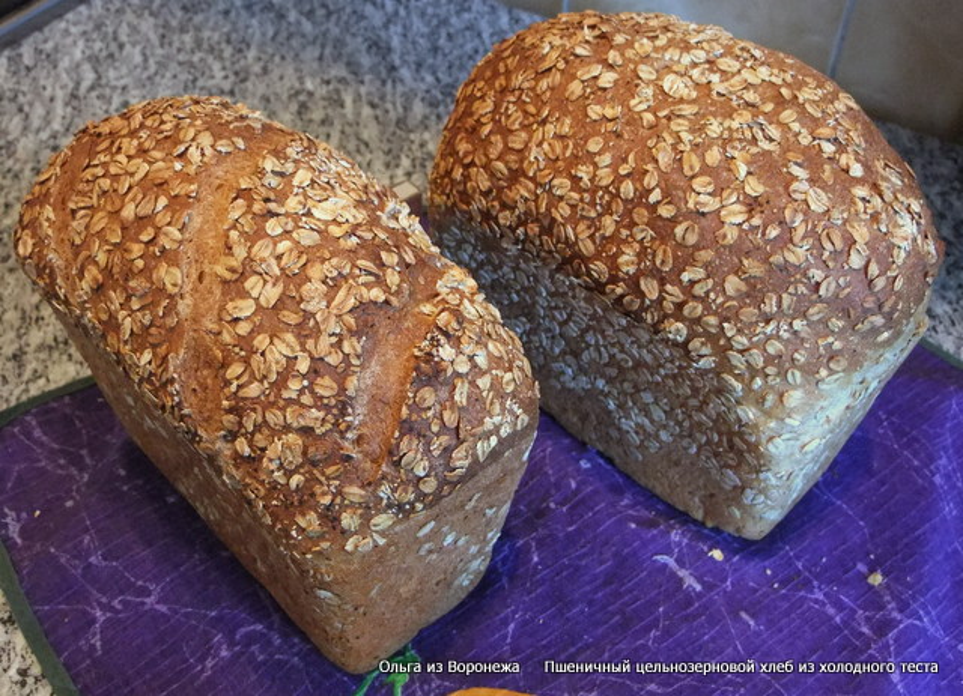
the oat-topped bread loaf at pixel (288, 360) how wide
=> About 11.8 cm across.
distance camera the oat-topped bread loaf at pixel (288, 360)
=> Looks like 48.4 cm.
